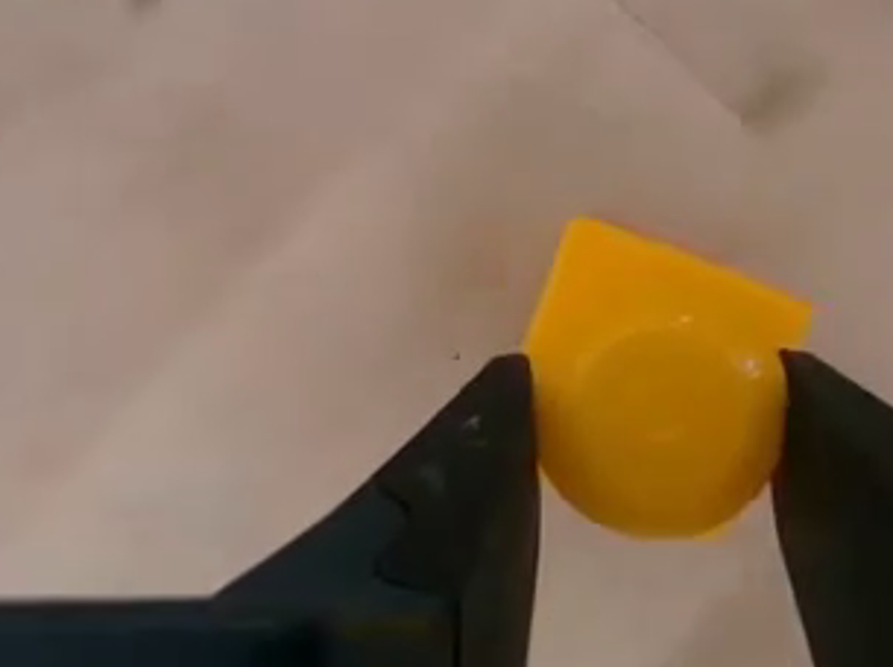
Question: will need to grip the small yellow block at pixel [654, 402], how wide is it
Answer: About 0.028 metres

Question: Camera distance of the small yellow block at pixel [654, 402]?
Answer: About 0.094 metres

